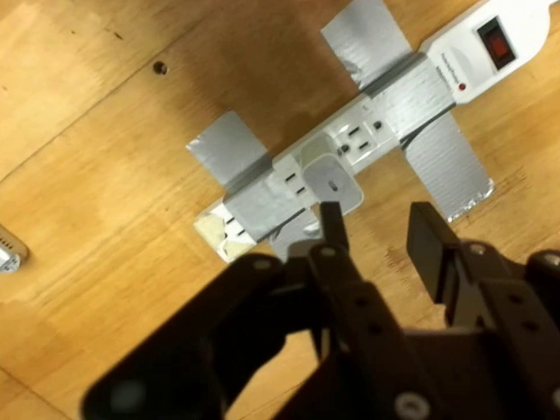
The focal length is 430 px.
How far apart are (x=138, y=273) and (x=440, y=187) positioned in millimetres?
262

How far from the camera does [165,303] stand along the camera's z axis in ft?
1.260

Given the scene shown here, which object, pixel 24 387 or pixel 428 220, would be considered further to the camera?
pixel 24 387

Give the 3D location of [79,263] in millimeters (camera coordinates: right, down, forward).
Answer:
(-169, 46, 378)

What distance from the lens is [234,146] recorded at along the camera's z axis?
1.114ft

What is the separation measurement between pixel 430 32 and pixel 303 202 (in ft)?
0.499

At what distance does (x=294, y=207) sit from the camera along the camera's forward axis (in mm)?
326

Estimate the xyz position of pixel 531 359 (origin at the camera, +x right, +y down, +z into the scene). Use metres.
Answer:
(0.044, 0.027, 0.073)

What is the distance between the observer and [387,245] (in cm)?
35.5

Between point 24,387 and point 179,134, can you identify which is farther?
point 24,387

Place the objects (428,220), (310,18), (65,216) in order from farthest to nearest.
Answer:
1. (65,216)
2. (310,18)
3. (428,220)

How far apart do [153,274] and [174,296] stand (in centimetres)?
2.6

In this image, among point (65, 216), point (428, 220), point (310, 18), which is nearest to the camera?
point (428, 220)

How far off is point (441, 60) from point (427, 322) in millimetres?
226

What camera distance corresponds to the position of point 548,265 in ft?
0.359

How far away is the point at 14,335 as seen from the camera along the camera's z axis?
0.403m

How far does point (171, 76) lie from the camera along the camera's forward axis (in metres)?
0.327

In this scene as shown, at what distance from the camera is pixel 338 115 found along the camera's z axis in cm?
30.8

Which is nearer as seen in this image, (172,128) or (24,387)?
(172,128)

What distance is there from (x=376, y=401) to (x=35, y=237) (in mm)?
376

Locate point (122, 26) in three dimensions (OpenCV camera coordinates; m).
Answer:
(-0.112, -0.132, 0.319)

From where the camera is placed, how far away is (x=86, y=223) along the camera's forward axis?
36.6cm

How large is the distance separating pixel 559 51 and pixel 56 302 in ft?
1.482
